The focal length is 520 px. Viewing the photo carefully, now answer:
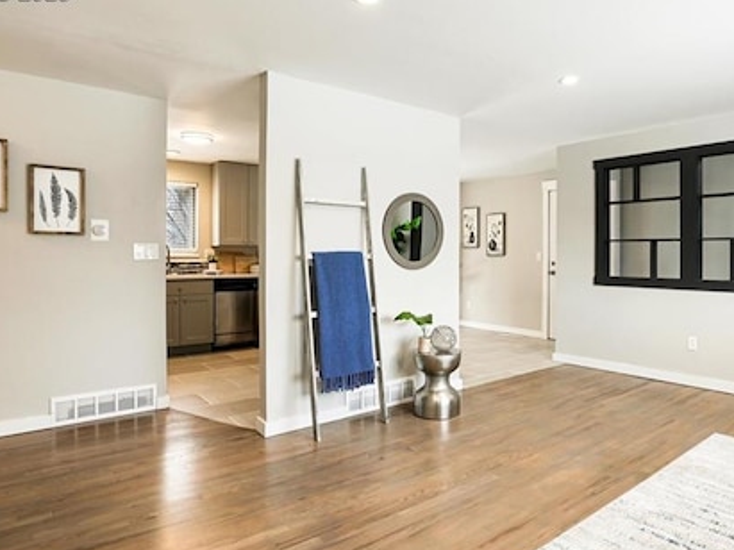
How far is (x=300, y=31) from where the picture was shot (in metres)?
2.80

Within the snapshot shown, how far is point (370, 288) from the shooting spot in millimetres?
3878

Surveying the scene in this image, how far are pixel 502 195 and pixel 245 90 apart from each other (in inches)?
190

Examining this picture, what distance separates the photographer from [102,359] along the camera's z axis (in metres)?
4.01

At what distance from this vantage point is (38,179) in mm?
3744

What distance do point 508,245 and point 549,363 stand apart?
2.57m

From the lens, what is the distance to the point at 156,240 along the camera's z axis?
4.19 m

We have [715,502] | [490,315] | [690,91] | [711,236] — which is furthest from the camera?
[490,315]

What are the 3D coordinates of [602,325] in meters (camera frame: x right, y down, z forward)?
(2.45, 0.53, 5.11)

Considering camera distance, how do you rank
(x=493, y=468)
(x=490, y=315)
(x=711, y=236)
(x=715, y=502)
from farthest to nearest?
(x=490, y=315), (x=711, y=236), (x=493, y=468), (x=715, y=502)

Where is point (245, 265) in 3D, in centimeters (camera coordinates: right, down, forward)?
(-164, -14, 737)

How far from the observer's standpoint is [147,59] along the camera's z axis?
3285mm

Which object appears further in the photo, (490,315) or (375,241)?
(490,315)

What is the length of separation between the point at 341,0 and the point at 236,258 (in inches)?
209

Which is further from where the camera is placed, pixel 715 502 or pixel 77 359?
pixel 77 359

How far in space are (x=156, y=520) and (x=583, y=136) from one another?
4809 mm

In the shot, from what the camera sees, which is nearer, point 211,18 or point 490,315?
point 211,18

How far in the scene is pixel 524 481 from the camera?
2642 millimetres

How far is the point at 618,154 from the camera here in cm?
492

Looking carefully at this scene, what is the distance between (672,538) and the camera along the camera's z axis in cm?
205

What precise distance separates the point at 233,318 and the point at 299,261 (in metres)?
3.26

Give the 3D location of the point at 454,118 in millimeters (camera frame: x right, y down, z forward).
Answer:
(781, -1369, 4415)

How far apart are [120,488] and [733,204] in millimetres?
5334
